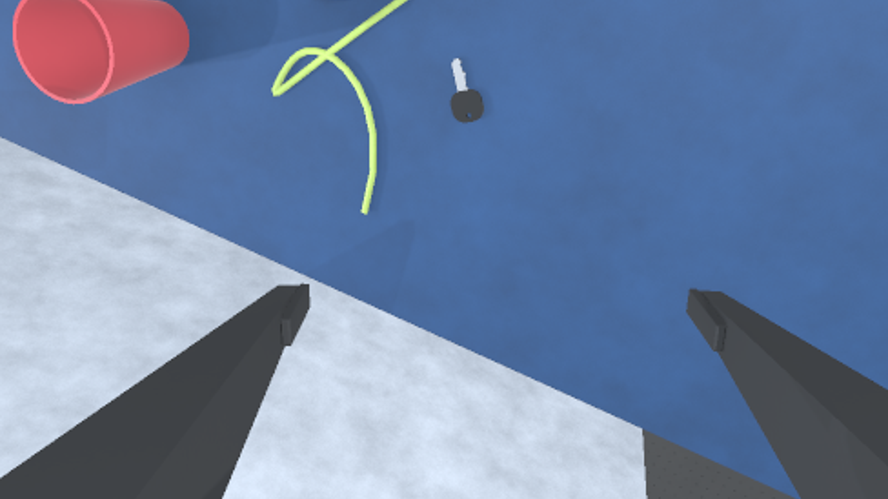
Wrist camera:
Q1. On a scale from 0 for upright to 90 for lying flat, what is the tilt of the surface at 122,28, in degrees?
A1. About 7 deg.

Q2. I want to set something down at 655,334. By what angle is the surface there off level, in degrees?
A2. About 0 deg.

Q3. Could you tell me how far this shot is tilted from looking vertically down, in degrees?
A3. About 27 deg.

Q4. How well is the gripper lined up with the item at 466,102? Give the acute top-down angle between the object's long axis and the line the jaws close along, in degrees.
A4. About 76 deg.

